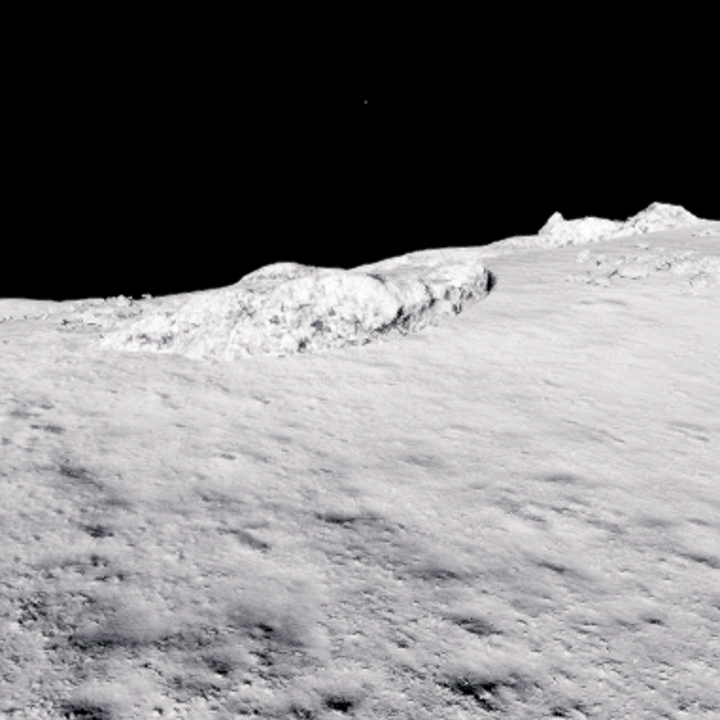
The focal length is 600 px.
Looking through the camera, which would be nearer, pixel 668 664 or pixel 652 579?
pixel 668 664

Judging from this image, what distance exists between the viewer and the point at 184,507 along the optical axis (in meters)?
10.3

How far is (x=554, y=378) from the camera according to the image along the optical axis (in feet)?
55.9

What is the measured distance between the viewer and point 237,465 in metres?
12.2

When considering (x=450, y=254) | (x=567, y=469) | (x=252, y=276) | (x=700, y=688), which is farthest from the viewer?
(x=252, y=276)

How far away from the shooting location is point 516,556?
28.7 feet

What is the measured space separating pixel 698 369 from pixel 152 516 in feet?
49.6

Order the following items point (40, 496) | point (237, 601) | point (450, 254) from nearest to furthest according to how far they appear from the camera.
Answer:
point (237, 601) → point (40, 496) → point (450, 254)

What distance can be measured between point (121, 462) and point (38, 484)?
1574 mm

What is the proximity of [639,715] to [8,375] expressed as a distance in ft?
68.7

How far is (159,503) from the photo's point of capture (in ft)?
34.5

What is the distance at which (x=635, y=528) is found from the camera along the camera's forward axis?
9495 mm

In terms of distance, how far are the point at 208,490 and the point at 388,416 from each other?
5.27 metres

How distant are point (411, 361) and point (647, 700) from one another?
1387 cm

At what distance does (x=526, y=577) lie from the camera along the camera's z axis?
8149 mm

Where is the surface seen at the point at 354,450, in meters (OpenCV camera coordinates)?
(-0.09, 1.97, 12.93)

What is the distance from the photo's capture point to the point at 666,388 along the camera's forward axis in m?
15.9

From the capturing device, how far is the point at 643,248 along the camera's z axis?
3191 centimetres

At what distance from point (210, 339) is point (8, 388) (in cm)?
611

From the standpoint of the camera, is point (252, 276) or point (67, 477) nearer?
point (67, 477)

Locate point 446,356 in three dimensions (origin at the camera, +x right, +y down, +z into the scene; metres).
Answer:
(2.87, -0.09, 19.57)

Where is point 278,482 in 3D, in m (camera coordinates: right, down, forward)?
(-1.49, 2.31, 11.33)
